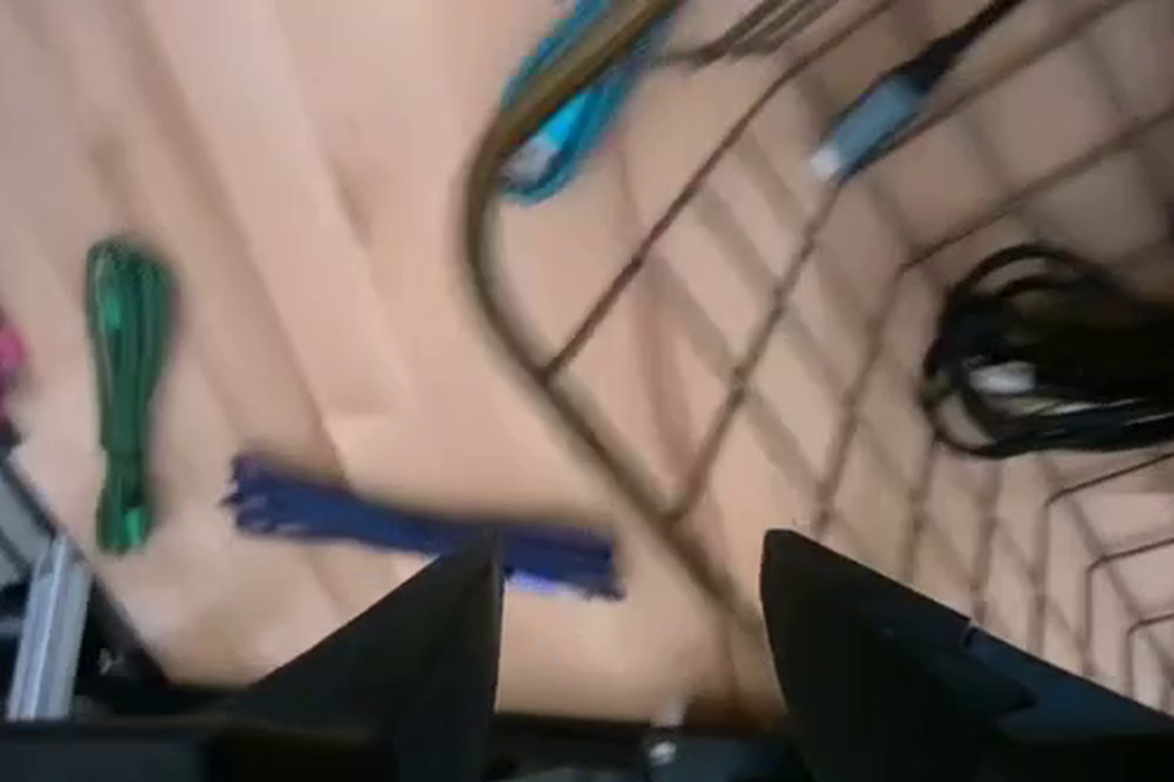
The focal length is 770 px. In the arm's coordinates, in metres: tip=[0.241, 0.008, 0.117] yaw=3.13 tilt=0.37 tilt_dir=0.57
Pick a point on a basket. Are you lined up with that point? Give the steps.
Basket: at (1130, 562)
Where the gripper would land: (748, 263)
Gap right in the picture ~ 0.124 m
Gap up in the picture ~ -0.084 m
Picture right, in the arm's axes = (cos(yaw), sin(yaw)) = (cos(3.13), sin(3.13)) = (-1.000, 0.012)
Picture up, in the arm's axes = (-sin(yaw), cos(yaw)) = (-0.012, -1.000)
Move = gap right * picture right + gap up * picture up = 0.124 * (-1.000, 0.012) + (-0.084) * (-0.012, -1.000) = (-0.123, 0.085) m
Goal = tip + move = (0.241, 0.008) + (-0.123, 0.085) = (0.118, 0.093) m
Length of the move = sqrt((-0.123)**2 + 0.085**2) = 0.150 m
Lined up (within 0.02 m)? 0.150 >= 0.02, so no
